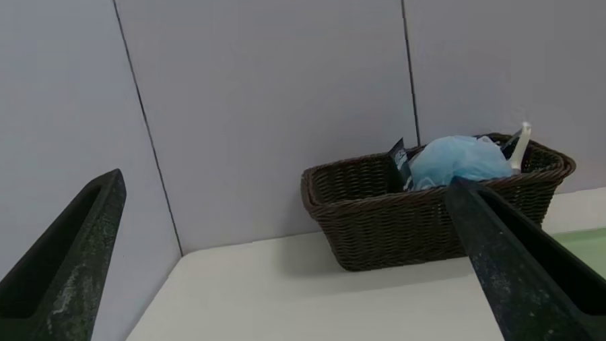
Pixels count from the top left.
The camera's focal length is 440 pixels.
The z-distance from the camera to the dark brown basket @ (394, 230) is 0.51 m.
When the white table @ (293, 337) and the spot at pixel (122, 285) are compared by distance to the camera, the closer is the white table @ (293, 337).
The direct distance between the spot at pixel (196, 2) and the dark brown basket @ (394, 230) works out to 0.42 m.
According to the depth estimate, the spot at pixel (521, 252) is 0.09 m from the camera.
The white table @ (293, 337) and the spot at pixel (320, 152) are 0.32 m apart.
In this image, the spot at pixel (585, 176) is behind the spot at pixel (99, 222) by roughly 0.58 m.
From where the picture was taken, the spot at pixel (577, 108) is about 0.65 m away.
